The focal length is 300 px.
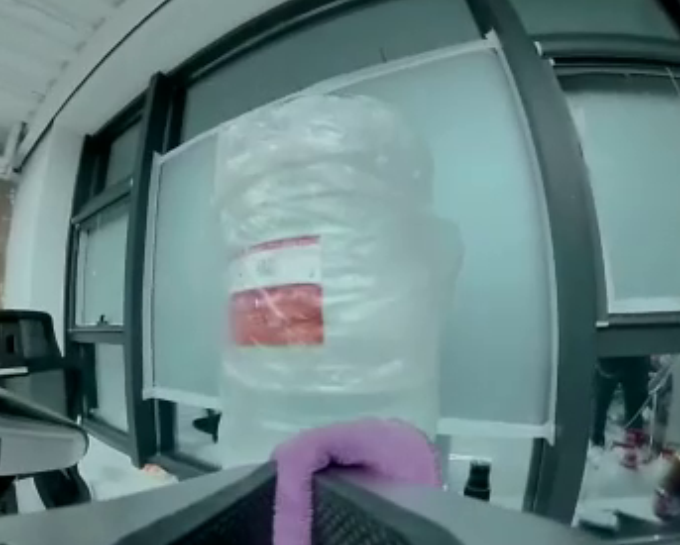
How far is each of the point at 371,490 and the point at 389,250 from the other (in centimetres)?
21.0

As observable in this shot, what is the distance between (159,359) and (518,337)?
141.7 centimetres

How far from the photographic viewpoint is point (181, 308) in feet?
3.919

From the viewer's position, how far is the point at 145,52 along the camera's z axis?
129.8cm

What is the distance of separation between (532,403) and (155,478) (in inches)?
57.22

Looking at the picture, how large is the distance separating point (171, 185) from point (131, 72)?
0.870 meters

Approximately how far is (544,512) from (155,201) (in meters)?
1.940

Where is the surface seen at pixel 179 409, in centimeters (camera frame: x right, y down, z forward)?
(-81.5, 69.2, 129.2)

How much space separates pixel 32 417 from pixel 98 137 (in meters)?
2.586

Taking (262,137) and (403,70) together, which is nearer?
(262,137)

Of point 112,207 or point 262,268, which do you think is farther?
point 112,207

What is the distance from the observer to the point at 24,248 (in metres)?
1.421

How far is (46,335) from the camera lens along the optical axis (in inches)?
24.57

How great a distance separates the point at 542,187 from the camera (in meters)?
0.745

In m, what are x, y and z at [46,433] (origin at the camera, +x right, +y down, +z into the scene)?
(-0.177, 0.093, 0.114)

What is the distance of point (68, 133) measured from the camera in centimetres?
162.9

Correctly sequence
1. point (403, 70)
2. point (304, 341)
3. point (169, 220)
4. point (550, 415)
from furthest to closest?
1. point (169, 220)
2. point (403, 70)
3. point (550, 415)
4. point (304, 341)

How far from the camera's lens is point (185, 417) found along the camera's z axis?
4.241ft

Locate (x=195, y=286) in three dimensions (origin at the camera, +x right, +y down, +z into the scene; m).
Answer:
(-0.612, 0.050, 1.180)

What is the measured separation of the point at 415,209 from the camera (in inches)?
11.32

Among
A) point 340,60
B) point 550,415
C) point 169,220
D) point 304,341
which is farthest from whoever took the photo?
point 169,220

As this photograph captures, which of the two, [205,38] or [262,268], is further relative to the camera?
[205,38]

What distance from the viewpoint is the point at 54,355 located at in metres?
0.627
